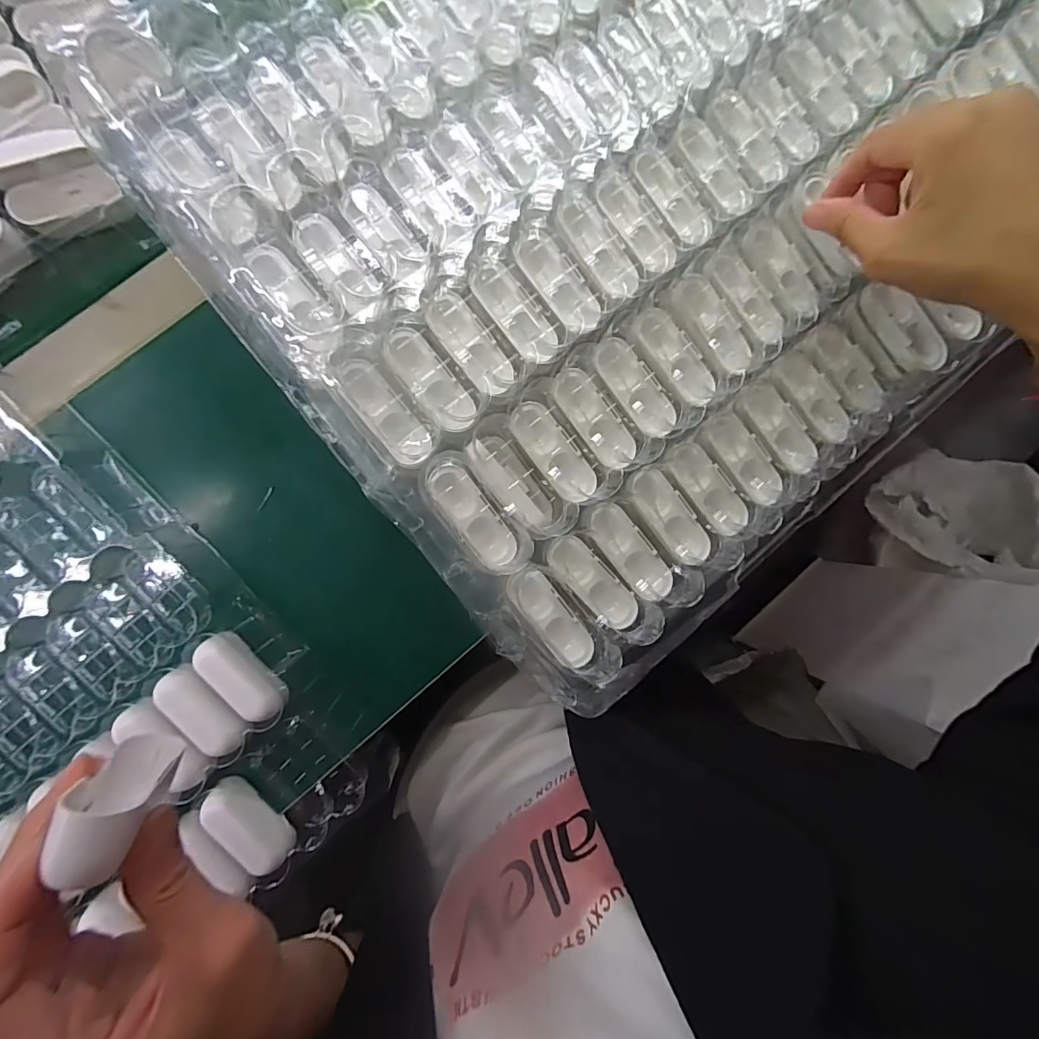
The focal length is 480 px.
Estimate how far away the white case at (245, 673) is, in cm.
30.6
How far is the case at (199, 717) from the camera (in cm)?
30.0
